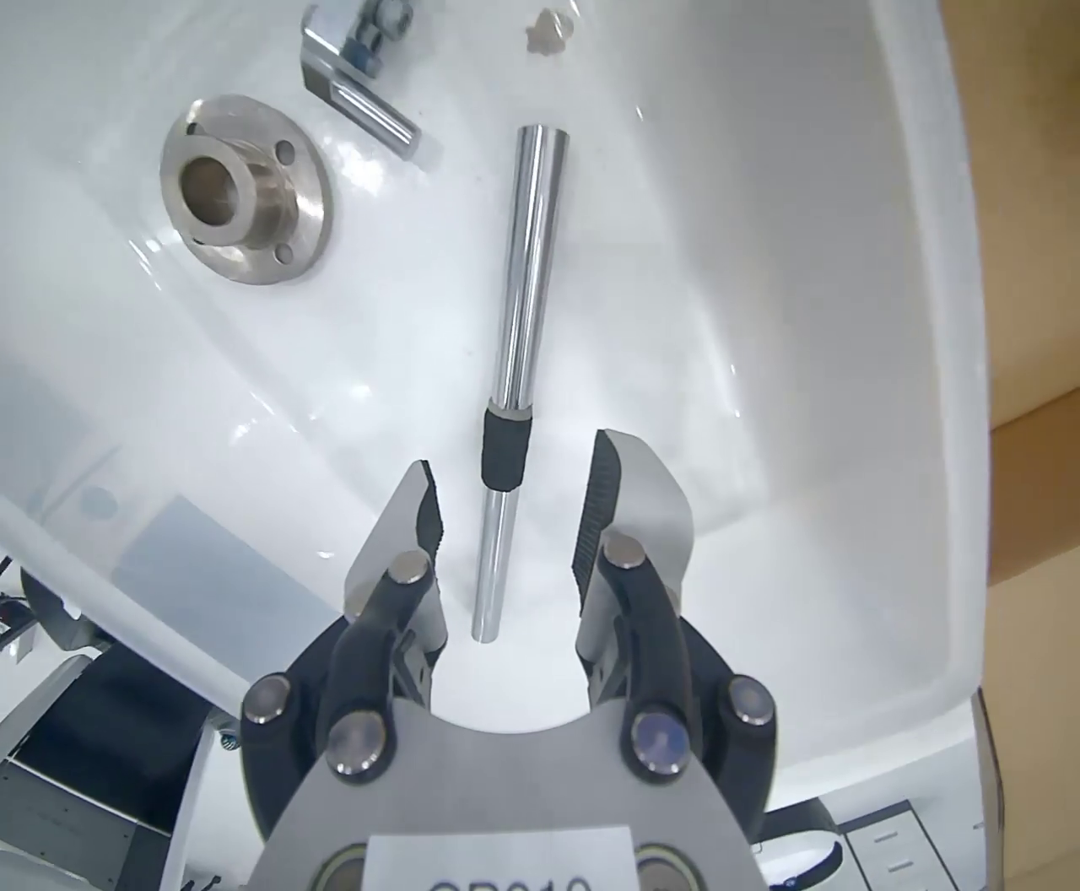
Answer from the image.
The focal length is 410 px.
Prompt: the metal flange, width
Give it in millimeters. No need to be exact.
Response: Around 52 millimetres.

